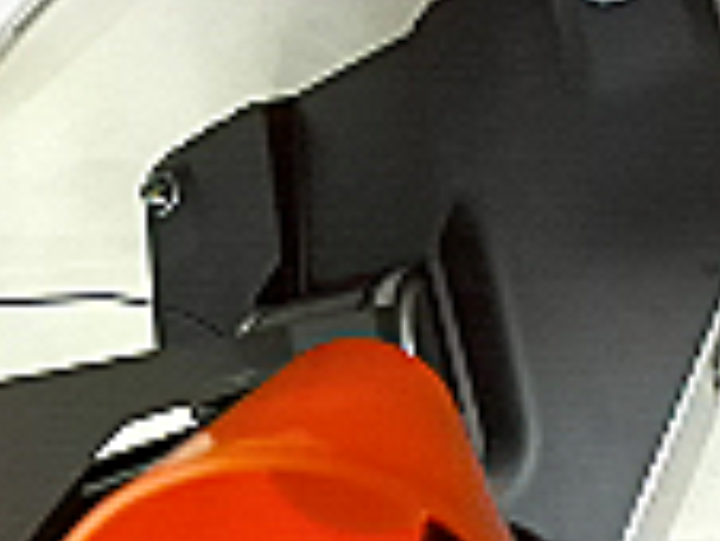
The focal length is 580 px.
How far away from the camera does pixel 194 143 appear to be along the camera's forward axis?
0.713 metres

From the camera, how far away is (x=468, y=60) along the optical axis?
0.489 m

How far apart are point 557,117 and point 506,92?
5.0cm

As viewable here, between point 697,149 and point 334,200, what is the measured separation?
1.153ft

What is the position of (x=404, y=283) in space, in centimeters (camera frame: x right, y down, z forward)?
(3.4, 1.0, 42.7)

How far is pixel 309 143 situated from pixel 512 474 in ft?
1.369

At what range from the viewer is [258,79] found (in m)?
1.014

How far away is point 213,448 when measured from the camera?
0.110 meters

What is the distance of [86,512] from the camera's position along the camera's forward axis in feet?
0.822

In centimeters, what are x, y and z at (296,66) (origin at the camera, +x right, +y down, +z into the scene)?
(-10.4, -33.8, 96.6)

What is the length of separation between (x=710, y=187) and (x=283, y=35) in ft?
2.559

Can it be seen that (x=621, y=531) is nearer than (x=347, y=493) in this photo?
No

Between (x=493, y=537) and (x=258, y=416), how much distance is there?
0.187ft

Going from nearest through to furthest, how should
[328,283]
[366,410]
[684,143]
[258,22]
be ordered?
[366,410] < [684,143] < [328,283] < [258,22]

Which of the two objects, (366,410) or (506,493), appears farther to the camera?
(506,493)

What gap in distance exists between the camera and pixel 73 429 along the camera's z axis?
244 mm

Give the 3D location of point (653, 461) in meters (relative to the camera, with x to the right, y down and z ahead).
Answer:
(0.202, 0.132, 0.385)

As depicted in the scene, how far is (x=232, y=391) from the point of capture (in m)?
0.322

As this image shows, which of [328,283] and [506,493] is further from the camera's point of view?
[328,283]

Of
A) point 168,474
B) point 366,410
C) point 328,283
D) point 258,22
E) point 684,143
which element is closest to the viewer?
point 168,474

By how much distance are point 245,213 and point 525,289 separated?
1.116 feet

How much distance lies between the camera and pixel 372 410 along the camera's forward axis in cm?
12.8

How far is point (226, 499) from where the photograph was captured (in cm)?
13.7
